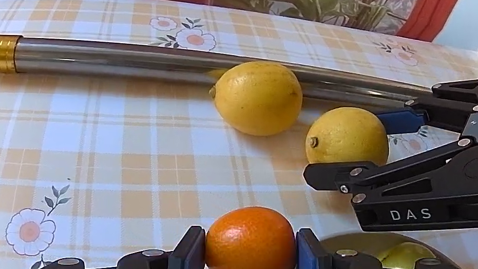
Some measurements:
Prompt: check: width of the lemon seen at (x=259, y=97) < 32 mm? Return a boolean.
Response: False

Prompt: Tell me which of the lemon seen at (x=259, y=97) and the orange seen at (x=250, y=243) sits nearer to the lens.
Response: The orange.

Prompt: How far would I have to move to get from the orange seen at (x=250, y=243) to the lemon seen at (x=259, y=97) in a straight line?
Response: 5.5 in.

